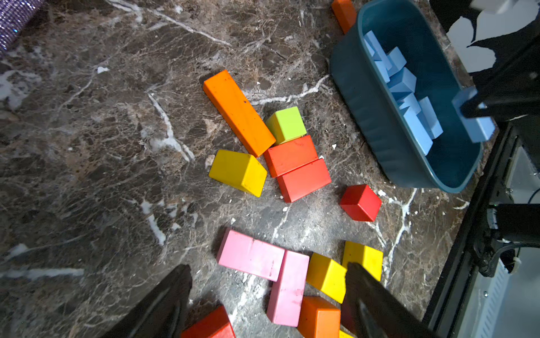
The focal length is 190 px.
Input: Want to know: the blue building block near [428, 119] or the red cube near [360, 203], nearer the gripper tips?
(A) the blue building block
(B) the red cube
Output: (B) the red cube
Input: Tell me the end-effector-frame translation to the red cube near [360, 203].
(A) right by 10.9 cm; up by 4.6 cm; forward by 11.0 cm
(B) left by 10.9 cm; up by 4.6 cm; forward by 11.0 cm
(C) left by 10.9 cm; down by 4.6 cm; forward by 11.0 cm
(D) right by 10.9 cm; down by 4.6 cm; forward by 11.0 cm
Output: (D) right by 10.9 cm; down by 4.6 cm; forward by 11.0 cm
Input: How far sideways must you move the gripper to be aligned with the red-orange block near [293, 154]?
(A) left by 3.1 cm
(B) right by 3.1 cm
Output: (B) right by 3.1 cm
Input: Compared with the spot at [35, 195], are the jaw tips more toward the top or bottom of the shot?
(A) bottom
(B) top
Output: (A) bottom
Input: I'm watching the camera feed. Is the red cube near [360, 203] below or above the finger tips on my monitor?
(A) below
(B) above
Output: (B) above
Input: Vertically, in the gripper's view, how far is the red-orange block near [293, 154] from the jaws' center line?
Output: Up by 0.3 cm
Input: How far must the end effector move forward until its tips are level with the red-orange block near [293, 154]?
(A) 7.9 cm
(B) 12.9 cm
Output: (B) 12.9 cm
